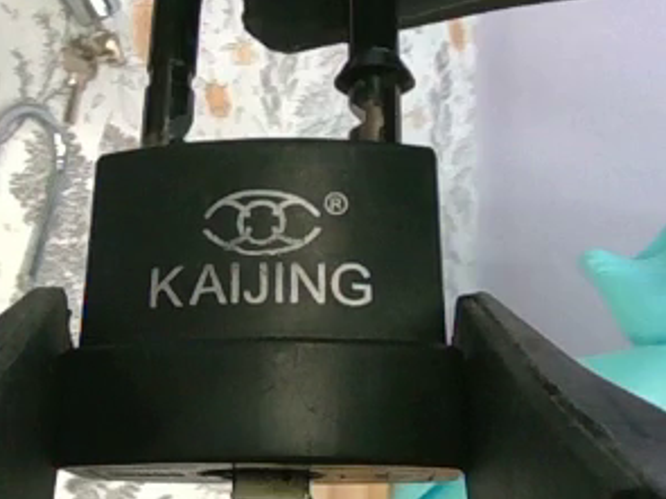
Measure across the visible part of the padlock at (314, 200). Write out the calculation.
True size ≈ 5.1 cm
Edge pixels: (93, 200), (436, 200)
Size in pixels = 436 − 93 = 343 px
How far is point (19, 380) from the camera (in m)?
0.11
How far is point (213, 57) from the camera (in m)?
0.54
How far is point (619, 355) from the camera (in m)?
0.44
